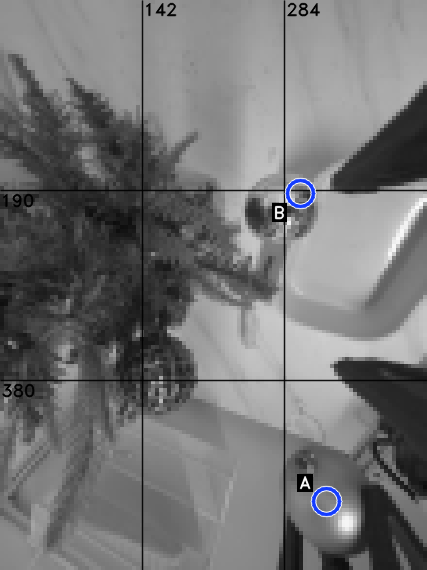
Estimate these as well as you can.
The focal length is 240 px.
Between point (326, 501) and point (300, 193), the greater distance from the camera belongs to point (300, 193).
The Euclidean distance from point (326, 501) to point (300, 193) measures 8.8 inches.
